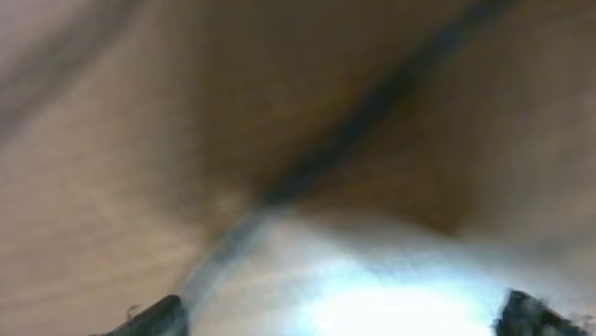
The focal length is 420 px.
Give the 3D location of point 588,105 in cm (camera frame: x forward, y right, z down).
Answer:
(10.5, 7.8, -1.7)

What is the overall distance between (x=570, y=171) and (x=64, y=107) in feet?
0.49

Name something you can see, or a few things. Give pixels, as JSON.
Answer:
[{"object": "dark cable", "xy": [380, 97]}]

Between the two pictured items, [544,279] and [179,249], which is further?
[179,249]

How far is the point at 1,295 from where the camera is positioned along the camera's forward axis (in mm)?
151

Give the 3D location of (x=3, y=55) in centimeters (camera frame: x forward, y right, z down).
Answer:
(14.0, -9.1, -3.5)

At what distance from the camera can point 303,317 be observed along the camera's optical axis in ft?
0.42

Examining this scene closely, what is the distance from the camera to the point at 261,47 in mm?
123

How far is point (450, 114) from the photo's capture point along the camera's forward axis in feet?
0.37

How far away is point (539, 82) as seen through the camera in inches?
4.23

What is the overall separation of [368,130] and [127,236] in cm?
8.3

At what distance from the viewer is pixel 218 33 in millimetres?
125

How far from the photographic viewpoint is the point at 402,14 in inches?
4.46

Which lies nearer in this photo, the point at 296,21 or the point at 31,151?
the point at 296,21

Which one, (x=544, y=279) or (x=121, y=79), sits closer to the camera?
(x=544, y=279)

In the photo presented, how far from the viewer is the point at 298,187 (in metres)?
0.12

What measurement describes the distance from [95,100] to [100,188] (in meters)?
0.03

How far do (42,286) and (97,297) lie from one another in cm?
2.0
